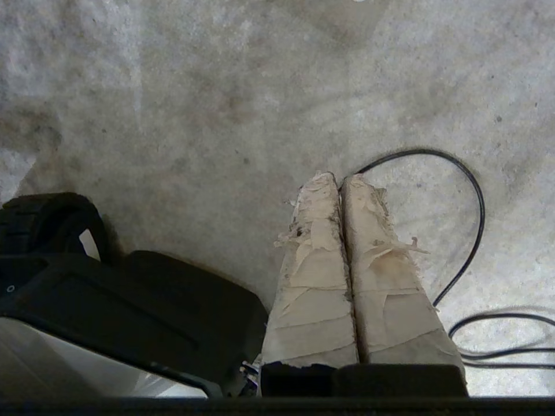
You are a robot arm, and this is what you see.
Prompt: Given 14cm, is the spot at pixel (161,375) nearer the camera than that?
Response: No

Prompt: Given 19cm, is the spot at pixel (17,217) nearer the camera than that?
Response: No

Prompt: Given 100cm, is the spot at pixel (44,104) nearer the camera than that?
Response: Yes

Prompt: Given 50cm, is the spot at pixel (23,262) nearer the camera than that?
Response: Yes

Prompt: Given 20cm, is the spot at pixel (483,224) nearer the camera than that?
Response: No

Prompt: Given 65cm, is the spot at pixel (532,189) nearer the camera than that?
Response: Yes

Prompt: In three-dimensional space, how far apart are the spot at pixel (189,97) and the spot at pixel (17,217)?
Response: 22.4cm

